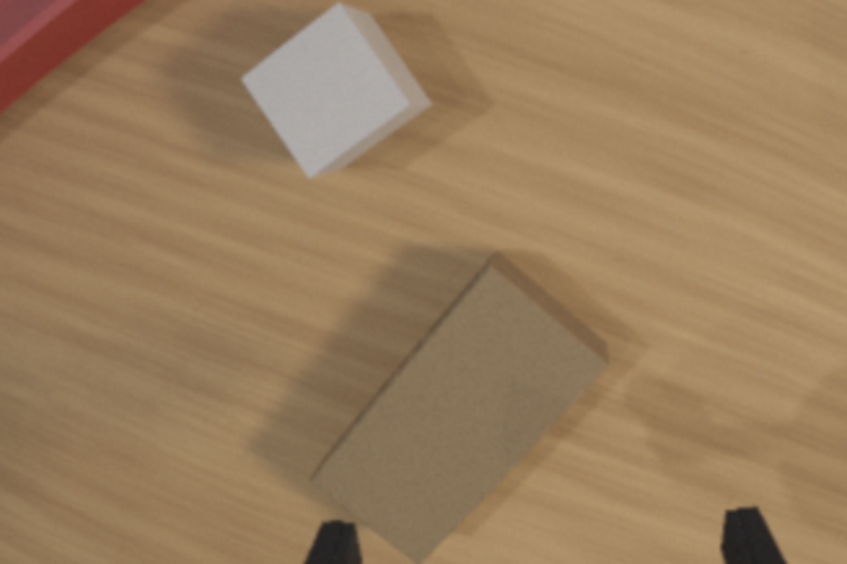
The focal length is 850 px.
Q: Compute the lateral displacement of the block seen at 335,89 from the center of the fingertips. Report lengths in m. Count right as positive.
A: -0.045
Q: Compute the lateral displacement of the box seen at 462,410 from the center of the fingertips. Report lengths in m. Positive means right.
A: -0.018
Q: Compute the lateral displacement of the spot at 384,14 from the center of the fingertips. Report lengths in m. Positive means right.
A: -0.038
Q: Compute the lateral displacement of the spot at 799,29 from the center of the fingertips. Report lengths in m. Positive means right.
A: +0.069
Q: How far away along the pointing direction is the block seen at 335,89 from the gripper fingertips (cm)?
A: 8.2
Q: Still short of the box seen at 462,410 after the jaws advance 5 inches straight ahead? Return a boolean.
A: false
